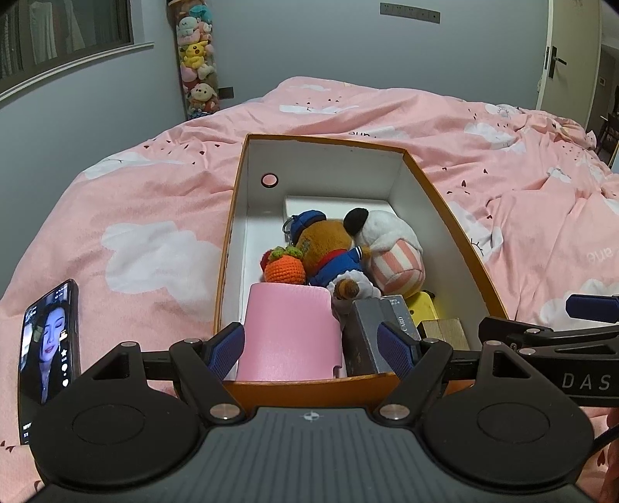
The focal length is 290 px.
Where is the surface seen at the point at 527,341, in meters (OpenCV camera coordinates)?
(0.102, 0.039, 0.102)

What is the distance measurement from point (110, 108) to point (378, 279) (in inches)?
63.01

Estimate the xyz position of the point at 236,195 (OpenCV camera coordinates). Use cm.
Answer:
(-6.5, -5.5, 24.5)

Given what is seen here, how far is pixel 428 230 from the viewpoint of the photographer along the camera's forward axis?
1.026 ft

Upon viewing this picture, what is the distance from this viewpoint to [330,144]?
1.140 ft

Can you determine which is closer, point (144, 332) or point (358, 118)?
point (144, 332)

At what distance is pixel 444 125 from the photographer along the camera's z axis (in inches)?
24.56

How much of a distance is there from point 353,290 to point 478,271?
11.5 centimetres

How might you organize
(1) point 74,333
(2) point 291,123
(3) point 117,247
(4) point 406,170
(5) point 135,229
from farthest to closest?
(2) point 291,123 → (4) point 406,170 → (5) point 135,229 → (3) point 117,247 → (1) point 74,333

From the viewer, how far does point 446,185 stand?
1.646 ft

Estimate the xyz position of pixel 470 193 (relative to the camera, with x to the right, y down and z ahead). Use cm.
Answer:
(28.6, -11.5, 44.6)

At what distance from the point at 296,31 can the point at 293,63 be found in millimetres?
244

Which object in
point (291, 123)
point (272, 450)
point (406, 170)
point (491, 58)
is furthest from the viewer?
point (491, 58)

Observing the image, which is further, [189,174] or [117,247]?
[189,174]

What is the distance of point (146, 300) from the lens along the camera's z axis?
19.8cm

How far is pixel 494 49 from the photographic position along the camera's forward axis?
4.338ft

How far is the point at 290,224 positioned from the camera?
0.336m

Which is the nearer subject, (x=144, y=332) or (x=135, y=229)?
(x=144, y=332)

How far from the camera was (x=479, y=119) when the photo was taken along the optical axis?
0.692m

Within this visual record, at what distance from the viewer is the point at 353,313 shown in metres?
0.228

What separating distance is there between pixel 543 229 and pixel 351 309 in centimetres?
35.3

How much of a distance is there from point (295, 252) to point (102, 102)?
1.489 metres

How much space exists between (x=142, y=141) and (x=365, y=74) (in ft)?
5.042
